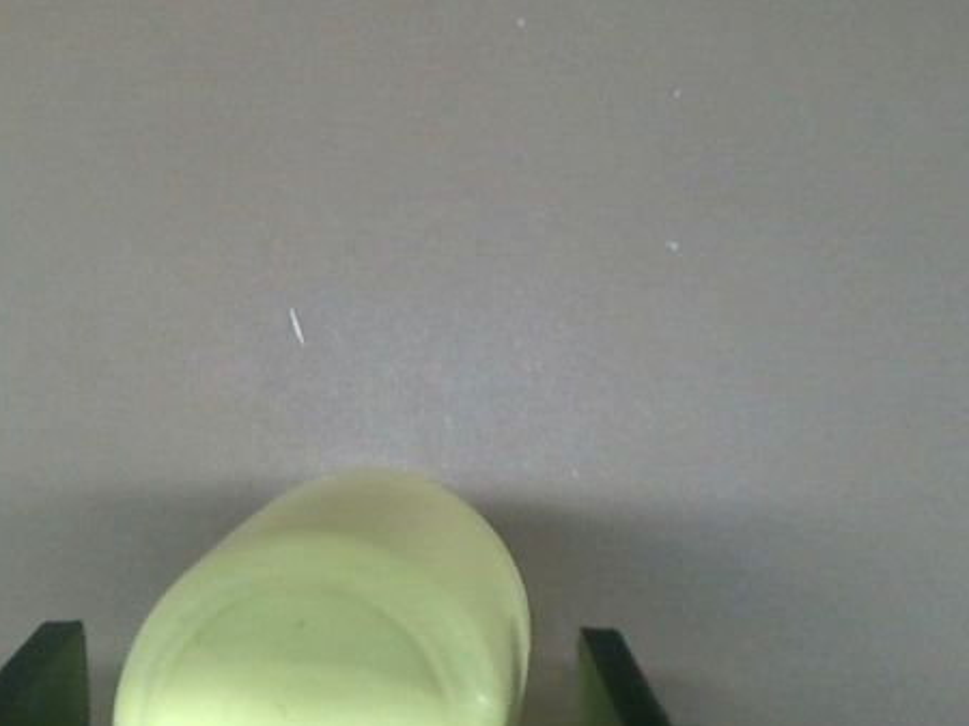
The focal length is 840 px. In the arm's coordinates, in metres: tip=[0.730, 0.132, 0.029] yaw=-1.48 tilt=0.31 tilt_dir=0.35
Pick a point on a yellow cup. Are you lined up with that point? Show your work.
Yellow cup: at (319, 692)
Where the gripper would land: (340, 649)
Offset right in the picture ≈ 0.004 m
Offset up in the picture ≈ 0.004 m
Picture right, in the arm's axes = (cos(yaw), sin(yaw)) = (cos(-1.48), sin(-1.48)) = (0.091, -0.996)
Picture up, in the arm's axes = (-sin(yaw), cos(yaw)) = (0.996, 0.091)
Move = offset right * picture right + offset up * picture up = 0.004 * (0.091, -0.996) + 0.004 * (0.996, 0.091) = (0.004, -0.004) m
Target = tip + move = (0.730, 0.132) + (0.004, -0.004) = (0.734, 0.128) m
Distance to move = sqrt(0.004^2 + (-0.004)^2) = 0.006 m
Lined up (within 0.02 m)? 0.006 < 0.02, so yes
